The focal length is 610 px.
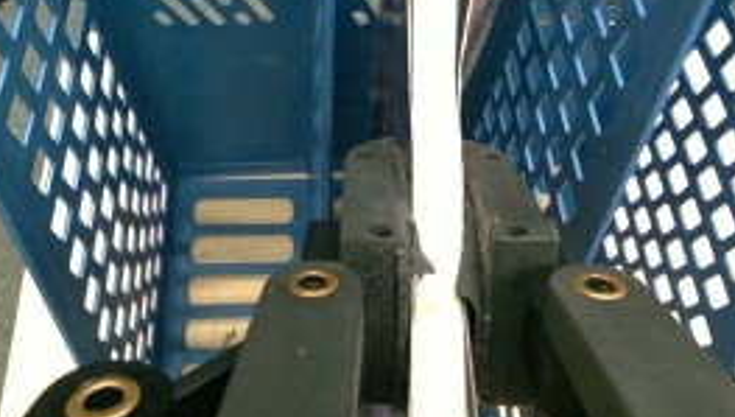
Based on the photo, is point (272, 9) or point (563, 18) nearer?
point (563, 18)

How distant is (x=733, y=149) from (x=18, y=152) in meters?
0.257

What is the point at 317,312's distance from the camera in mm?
69

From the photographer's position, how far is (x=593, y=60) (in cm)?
18.3

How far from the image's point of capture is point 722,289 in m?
0.264

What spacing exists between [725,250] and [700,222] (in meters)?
0.019

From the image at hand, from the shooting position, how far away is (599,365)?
6.2 cm

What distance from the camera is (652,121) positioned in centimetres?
15.5

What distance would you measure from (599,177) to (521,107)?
0.226ft

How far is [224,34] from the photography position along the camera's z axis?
259 millimetres

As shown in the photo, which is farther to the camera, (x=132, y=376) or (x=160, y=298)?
(x=160, y=298)

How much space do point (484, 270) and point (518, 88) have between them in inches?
6.94

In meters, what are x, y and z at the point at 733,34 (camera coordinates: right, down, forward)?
(0.146, -0.069, 0.234)

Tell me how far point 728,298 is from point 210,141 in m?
0.262

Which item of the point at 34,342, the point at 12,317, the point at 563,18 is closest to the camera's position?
the point at 563,18

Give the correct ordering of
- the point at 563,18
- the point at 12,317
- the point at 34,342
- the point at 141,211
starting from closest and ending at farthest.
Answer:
the point at 563,18 < the point at 141,211 < the point at 34,342 < the point at 12,317

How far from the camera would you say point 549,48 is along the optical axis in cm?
21.3

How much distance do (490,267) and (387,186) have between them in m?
0.023

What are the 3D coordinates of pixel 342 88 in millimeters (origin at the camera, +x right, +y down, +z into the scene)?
(-13, -60, 299)

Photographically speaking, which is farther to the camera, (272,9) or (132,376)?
(272,9)

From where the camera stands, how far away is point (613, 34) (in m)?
0.168

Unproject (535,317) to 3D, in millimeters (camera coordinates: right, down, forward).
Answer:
(22, 14, 80)

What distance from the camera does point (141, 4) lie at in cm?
23.8
